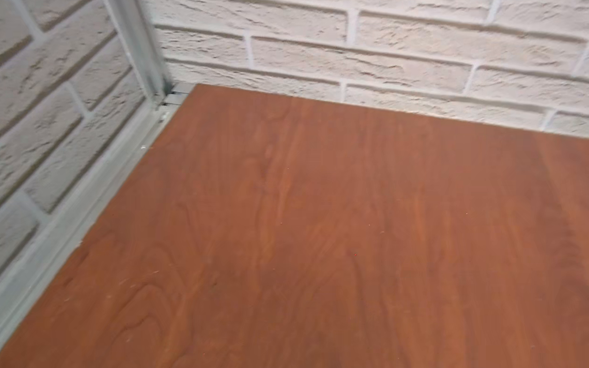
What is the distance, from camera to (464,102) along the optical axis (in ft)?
1.53

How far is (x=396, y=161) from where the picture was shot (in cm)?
40.4

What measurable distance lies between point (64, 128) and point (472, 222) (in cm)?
48.8

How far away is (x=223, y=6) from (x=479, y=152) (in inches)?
15.59

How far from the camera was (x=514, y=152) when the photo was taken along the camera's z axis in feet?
1.33

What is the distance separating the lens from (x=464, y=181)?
37.5 cm

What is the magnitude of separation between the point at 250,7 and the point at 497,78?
35.6 cm

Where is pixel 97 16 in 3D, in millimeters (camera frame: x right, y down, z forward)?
(-240, -193, 465)

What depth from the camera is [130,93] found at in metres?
0.53

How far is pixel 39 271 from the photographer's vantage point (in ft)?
1.26

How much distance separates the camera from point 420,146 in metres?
0.42

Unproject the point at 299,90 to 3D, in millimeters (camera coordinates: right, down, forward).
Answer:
(12, -136, 526)

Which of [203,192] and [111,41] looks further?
[111,41]

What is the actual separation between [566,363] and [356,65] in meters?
0.42

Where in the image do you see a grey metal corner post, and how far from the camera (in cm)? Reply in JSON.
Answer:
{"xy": [122, 13], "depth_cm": 48.4}

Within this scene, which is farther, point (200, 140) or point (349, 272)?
point (200, 140)

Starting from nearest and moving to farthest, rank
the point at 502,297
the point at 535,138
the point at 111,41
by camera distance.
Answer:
1. the point at 502,297
2. the point at 535,138
3. the point at 111,41

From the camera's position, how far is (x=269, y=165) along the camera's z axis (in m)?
0.41
